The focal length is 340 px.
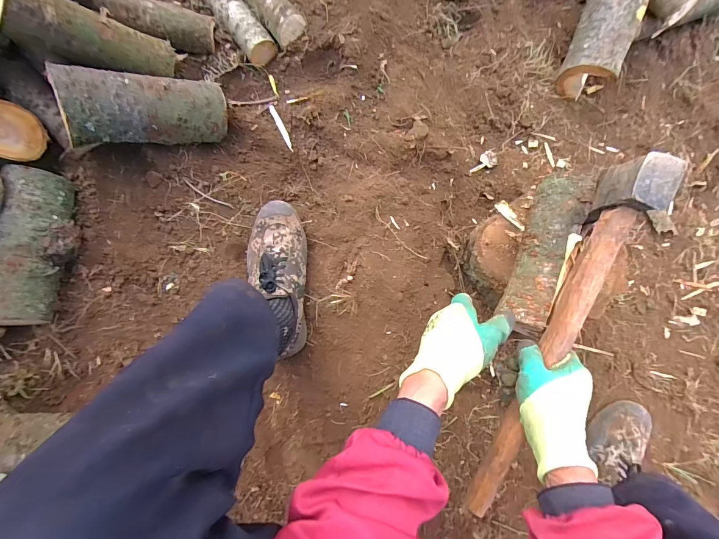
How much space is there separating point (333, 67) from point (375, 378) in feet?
2.00

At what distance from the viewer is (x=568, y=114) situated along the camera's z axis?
76.8cm

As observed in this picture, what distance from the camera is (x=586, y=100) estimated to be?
2.595 ft

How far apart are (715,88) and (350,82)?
0.90 m

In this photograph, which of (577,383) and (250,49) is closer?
(577,383)

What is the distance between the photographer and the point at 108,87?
0.54 meters

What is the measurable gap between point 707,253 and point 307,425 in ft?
3.18

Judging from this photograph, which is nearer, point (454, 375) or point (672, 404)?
point (454, 375)

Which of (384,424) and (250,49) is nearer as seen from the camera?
(384,424)

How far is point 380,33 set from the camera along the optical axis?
2.260ft

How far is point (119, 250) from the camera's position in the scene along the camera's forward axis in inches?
25.48

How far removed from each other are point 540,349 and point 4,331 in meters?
0.86

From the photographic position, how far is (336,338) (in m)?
0.62

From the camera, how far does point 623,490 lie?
0.52 m

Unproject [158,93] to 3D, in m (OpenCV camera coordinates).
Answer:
(-0.339, -0.297, 0.578)

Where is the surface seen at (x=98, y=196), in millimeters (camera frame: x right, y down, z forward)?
(-488, -137, 641)

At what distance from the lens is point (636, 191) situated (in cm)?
37.2

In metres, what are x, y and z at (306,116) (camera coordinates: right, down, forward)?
(-0.099, -0.286, 0.641)

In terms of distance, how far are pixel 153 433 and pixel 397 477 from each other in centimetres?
18.7

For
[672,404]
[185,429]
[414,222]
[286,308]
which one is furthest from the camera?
[672,404]

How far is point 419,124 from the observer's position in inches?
25.95

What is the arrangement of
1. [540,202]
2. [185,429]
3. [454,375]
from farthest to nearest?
[540,202], [454,375], [185,429]

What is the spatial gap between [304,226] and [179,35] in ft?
1.54
